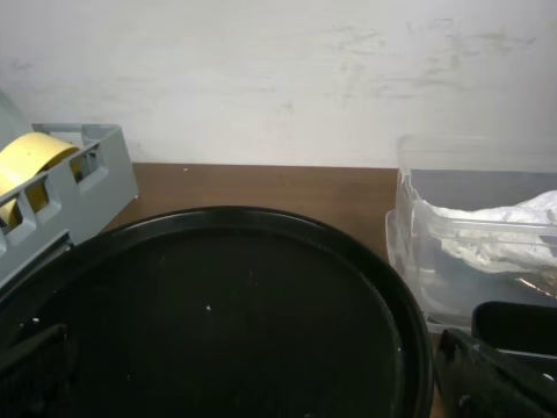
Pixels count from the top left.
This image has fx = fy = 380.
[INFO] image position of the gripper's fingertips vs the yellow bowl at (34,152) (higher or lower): Lower
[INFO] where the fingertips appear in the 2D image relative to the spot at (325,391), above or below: Above
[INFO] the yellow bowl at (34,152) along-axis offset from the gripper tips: 31.6 centimetres
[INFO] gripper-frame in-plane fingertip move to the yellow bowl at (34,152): Left: 23.8 centimetres, then down: 4.2 centimetres
